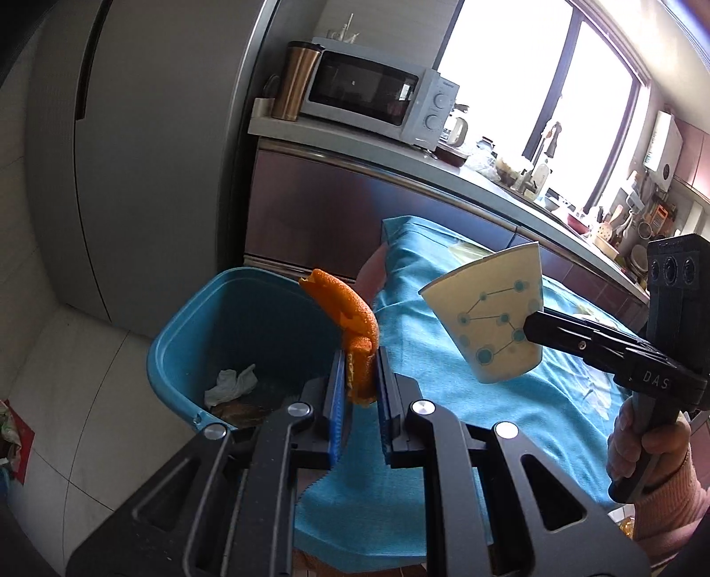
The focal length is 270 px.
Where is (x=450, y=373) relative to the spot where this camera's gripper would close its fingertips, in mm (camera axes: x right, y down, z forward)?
(78, 39, 84)

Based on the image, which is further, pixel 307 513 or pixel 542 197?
pixel 542 197

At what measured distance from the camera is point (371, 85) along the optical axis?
607mm

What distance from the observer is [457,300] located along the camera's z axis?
166 mm

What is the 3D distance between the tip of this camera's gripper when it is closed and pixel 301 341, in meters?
0.240

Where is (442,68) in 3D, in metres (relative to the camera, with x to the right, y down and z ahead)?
(0.387, -1.009, 0.916)

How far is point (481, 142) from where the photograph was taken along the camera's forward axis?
104.4cm

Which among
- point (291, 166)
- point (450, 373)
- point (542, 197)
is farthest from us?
point (542, 197)

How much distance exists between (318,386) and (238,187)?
0.639 m

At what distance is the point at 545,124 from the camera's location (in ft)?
3.345

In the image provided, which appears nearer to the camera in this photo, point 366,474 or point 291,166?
point 366,474

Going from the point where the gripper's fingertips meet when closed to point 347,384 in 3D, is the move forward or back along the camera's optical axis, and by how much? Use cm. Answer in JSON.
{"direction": "back", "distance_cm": 1.9}

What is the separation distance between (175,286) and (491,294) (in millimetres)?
783

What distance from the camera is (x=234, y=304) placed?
324mm

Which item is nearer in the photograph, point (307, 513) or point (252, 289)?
point (307, 513)

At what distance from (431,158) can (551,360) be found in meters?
0.633

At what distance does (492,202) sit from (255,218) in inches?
24.42

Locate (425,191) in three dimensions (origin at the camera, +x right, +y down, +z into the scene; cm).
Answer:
(16.2, -23.1, 62.1)

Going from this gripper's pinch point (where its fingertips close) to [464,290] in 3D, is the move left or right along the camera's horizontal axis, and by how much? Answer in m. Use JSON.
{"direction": "right", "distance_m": 0.067}

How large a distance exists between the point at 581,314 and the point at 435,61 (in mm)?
1159

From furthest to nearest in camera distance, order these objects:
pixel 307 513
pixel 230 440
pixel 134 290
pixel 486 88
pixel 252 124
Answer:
pixel 486 88 → pixel 134 290 → pixel 252 124 → pixel 307 513 → pixel 230 440

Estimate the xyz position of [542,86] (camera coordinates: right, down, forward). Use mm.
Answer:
(975, -1059, 894)

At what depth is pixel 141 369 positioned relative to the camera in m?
0.723

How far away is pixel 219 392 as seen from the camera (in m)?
0.328

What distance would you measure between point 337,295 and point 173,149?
56.2 centimetres

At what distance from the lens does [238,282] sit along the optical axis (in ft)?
1.031

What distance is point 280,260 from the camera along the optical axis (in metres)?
0.737
